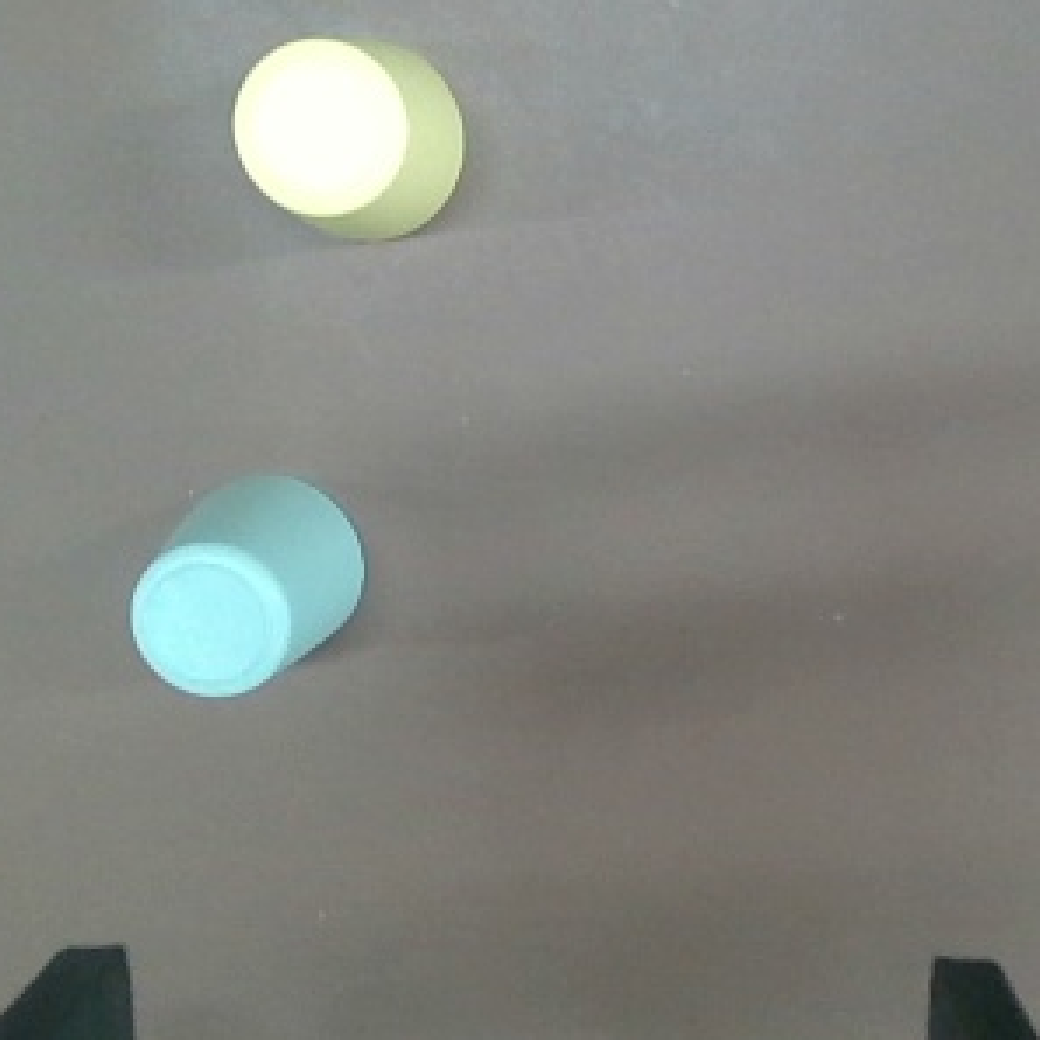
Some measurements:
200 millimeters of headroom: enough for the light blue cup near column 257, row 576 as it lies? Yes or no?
yes

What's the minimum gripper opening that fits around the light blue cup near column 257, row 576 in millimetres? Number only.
62

